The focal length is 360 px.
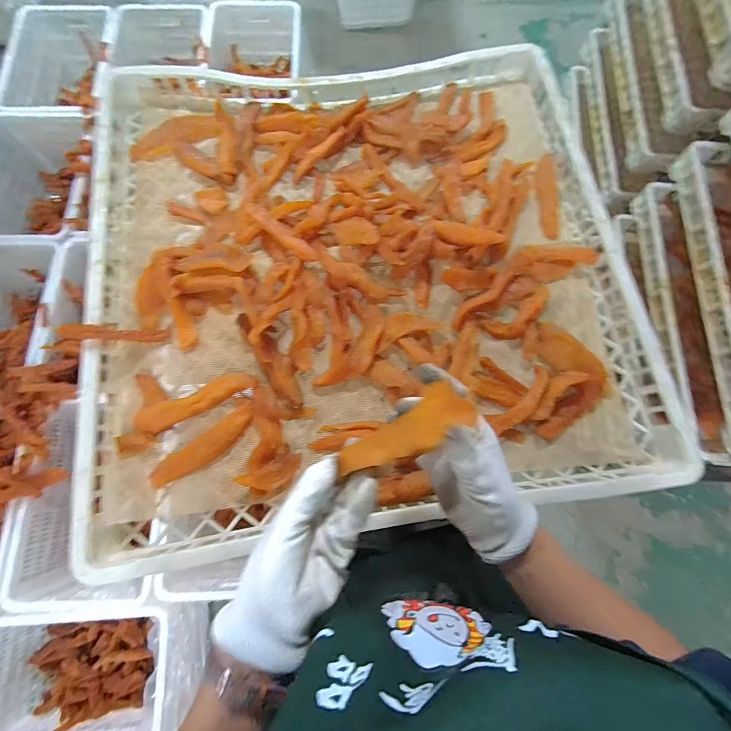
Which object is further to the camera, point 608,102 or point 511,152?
point 608,102

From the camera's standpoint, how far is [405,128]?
563mm

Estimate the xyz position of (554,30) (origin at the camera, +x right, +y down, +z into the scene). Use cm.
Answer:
(94.4, -167.1, 177.4)

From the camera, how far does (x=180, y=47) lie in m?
1.454

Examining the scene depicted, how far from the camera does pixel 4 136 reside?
1248mm

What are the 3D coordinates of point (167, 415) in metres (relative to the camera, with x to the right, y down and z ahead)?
(-0.230, 0.058, 0.412)

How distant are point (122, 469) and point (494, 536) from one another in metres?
0.394

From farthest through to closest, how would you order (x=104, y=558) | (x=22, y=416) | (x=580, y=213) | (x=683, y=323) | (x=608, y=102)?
(x=608, y=102), (x=22, y=416), (x=683, y=323), (x=580, y=213), (x=104, y=558)

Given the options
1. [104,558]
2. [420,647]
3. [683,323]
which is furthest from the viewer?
[683,323]

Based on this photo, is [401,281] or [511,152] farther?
[511,152]

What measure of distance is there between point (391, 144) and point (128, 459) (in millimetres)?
579

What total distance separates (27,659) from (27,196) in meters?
1.534

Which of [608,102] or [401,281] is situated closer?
[401,281]

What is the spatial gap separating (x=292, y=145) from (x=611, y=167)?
3.339ft

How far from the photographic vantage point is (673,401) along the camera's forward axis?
427mm

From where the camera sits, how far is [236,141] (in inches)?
21.13

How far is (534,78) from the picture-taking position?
578 mm

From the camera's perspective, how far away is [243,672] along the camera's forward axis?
23.8cm

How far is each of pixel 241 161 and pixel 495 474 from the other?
548 millimetres

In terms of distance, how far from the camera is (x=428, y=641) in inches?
9.50

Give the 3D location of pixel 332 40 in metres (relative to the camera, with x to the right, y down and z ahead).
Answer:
(-0.162, -1.574, 1.721)

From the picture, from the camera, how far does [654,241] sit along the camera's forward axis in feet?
2.820

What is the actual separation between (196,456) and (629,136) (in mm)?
1311
